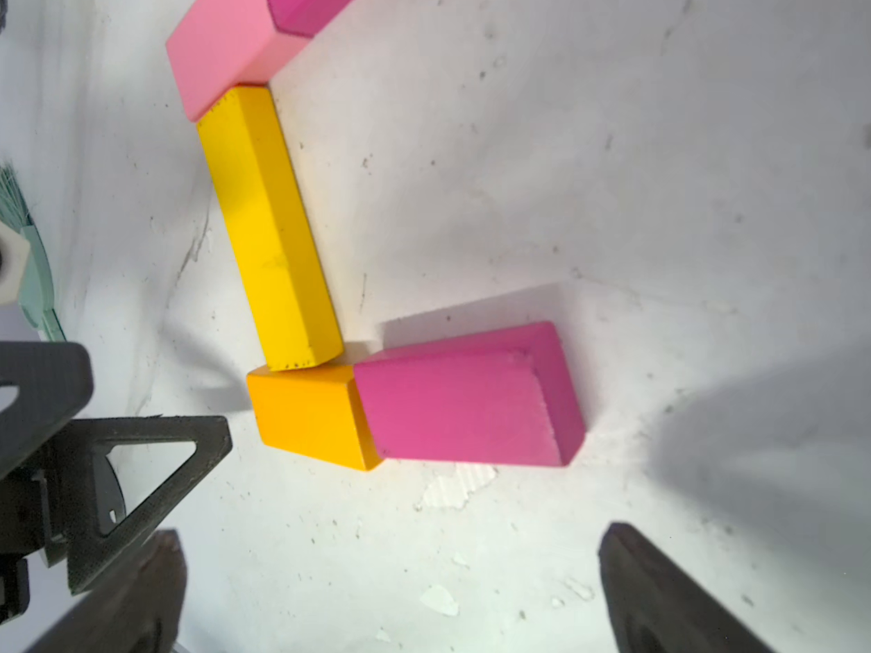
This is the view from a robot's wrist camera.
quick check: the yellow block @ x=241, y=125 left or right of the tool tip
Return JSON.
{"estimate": "left"}
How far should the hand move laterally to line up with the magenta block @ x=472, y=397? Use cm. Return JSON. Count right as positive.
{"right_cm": 2.1}
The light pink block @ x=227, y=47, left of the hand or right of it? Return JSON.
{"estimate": "left"}
